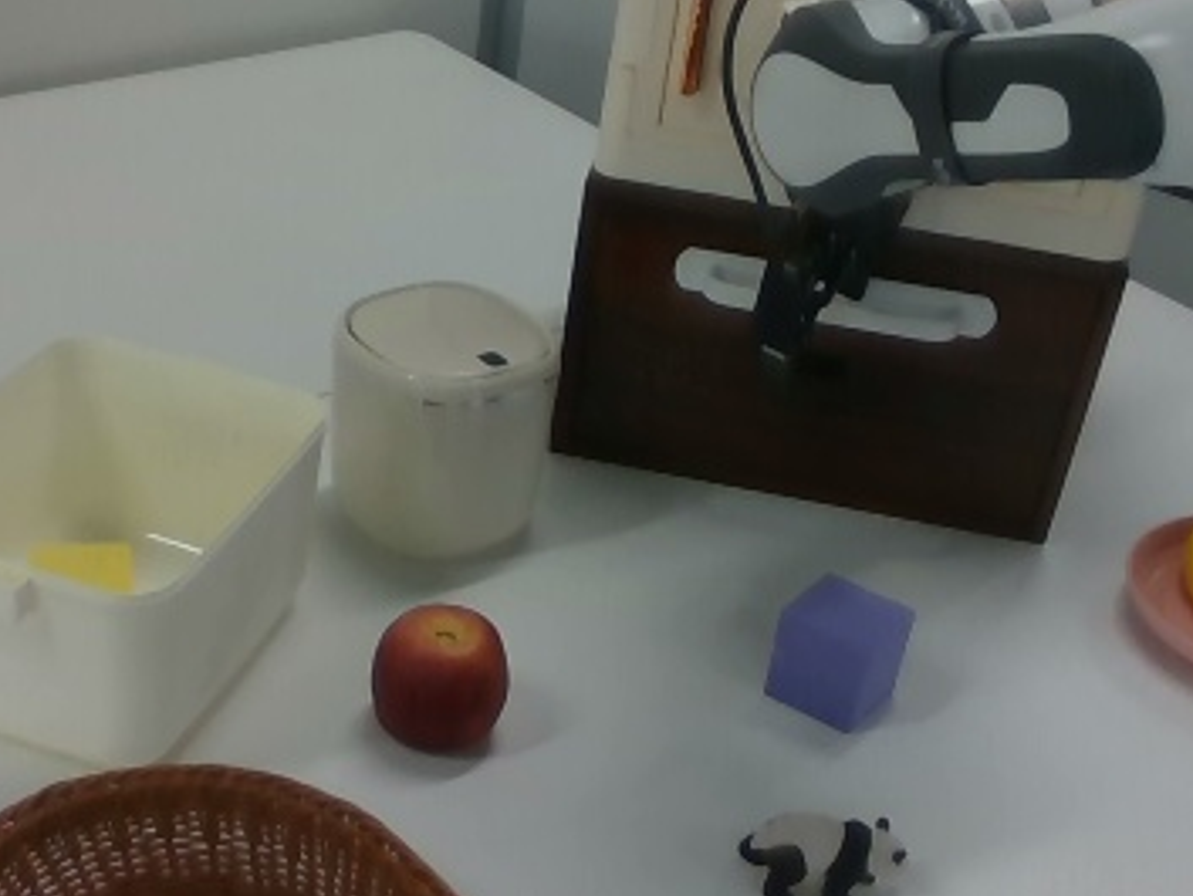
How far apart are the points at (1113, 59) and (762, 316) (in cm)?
39.6
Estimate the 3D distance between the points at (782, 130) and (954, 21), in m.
0.095
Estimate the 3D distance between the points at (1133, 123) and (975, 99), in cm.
8.1
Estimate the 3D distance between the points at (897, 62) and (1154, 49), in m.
0.133
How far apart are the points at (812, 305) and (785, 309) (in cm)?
3.2
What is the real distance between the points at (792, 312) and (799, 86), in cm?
23.5
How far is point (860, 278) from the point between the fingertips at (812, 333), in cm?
4.8
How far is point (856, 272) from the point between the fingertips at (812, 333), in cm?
4.9
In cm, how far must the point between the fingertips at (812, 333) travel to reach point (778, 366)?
5.7
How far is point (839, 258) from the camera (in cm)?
121.3
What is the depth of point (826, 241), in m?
1.191
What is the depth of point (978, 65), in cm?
88.5
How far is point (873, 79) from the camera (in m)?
0.940
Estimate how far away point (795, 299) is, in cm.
118.8
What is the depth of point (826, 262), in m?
1.199
